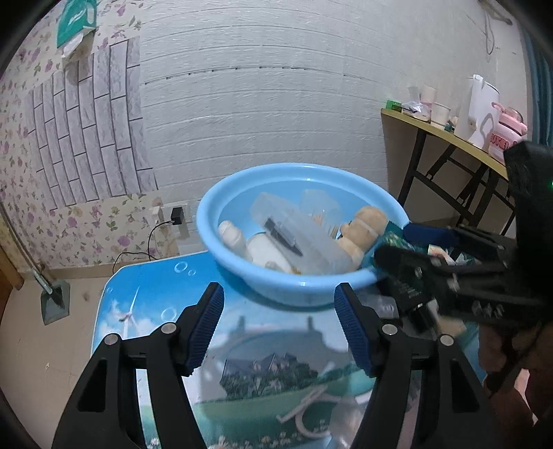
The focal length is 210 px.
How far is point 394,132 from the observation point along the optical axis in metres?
0.761

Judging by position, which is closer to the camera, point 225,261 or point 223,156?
point 225,261

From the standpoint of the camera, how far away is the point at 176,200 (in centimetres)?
74.7

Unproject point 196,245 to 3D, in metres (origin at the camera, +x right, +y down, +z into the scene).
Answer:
(-0.367, 0.063, 0.905)

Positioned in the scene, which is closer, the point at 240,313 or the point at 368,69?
the point at 240,313

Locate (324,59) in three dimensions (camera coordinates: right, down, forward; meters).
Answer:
(0.157, -0.585, 0.533)

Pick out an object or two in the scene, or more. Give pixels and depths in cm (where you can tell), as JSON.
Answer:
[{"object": "blue basin", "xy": [304, 282], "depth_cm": 15.1}, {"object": "white bottle", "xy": [232, 235], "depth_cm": 19.2}, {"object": "teal snack packet", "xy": [394, 238], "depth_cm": 18.4}, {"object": "clear plastic box", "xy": [297, 238]}, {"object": "side table", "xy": [449, 138], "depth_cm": 42.5}, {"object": "tan plush toy", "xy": [363, 228], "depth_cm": 21.7}]

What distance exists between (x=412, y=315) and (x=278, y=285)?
0.181m

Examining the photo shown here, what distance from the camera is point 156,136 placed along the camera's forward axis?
577 mm

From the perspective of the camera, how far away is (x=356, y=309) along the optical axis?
0.088 metres

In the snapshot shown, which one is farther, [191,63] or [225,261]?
[191,63]

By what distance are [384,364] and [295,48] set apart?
775 millimetres

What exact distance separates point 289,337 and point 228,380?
0.261 feet

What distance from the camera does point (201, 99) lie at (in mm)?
548

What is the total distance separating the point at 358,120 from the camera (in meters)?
0.706

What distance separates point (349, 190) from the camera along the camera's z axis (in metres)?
0.323

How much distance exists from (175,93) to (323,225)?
636 mm

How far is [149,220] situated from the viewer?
0.767 metres
